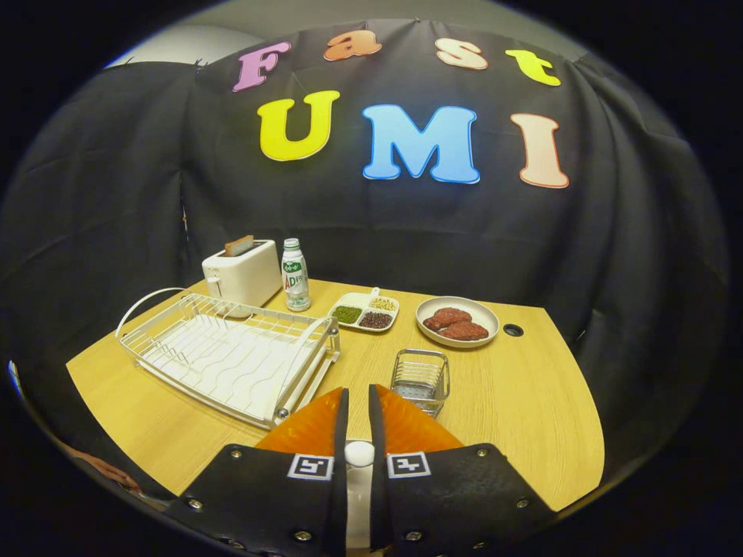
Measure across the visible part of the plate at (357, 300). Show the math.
Real size ~ 15.8 cm
Edge pixels: (335, 302), (396, 314)
Size in the image = sqrt((396 - 335)**2 + (314 - 302)**2) = 62 px
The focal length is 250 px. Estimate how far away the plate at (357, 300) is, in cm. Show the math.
Depth = focal length * real size / size in the image = 250 * 15.8 / 62 = 63.7 cm
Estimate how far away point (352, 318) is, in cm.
57.7
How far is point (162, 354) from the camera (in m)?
0.38
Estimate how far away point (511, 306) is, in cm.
66.8
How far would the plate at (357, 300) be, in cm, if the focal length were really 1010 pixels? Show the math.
Depth = focal length * real size / size in the image = 1010 * 15.8 / 62 = 257.4 cm
